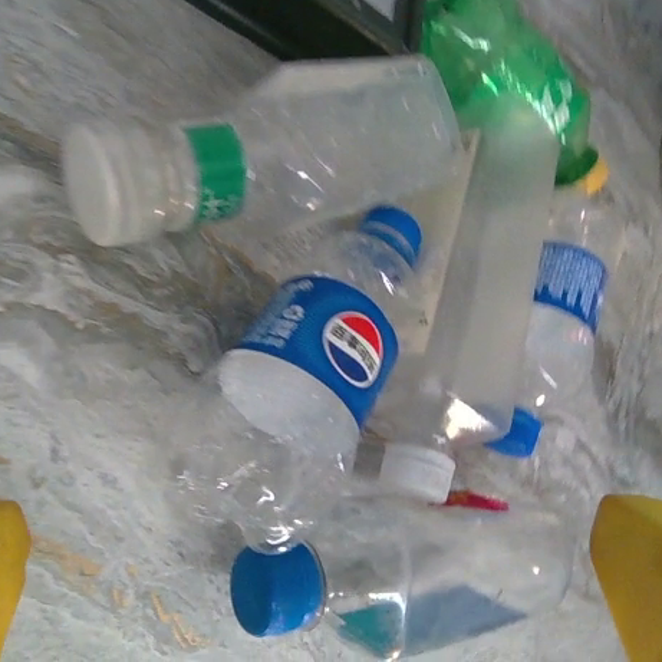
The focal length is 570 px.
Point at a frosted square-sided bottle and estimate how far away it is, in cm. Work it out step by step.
Position in the image: (331, 138)
Edge pixels: (245, 95), (281, 230)
Size in the image = sqrt((281 - 245)^2 + (230 - 95)^2) = 140 px
Real size ≈ 5.0 cm
Depth = focal length * real size / size in the image = 570 * 5.0 / 140 = 20.4 cm
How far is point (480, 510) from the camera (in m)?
0.248
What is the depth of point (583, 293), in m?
0.295
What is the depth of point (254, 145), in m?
0.192
